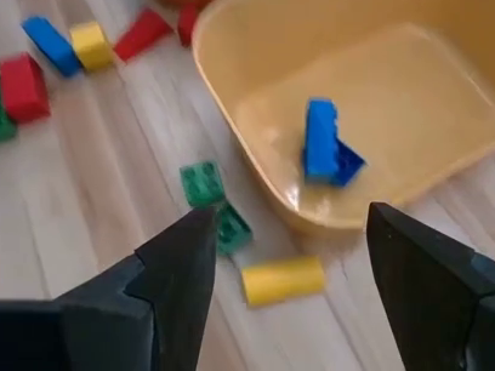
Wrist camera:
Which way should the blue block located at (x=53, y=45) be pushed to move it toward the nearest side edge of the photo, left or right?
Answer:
left
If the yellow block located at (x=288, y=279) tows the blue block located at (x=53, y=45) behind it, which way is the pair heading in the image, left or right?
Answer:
right
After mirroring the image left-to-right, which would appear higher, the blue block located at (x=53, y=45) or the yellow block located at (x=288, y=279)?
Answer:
the blue block
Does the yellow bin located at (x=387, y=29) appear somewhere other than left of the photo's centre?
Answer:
yes
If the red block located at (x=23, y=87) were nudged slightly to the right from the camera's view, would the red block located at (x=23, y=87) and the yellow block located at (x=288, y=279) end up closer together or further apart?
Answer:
closer together
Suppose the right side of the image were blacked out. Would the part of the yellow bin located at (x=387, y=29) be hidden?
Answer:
yes
